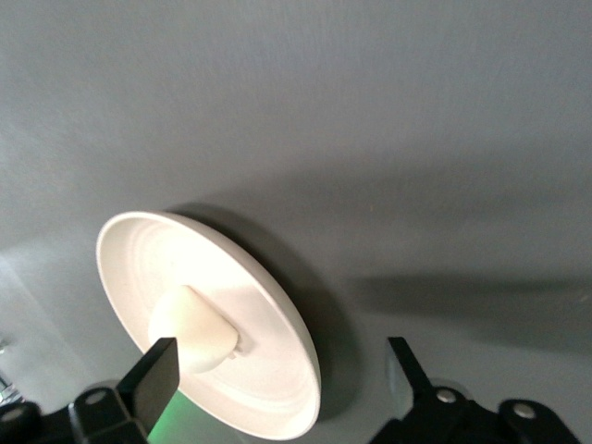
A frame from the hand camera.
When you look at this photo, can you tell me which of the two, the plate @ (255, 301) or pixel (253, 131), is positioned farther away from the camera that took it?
the plate @ (255, 301)

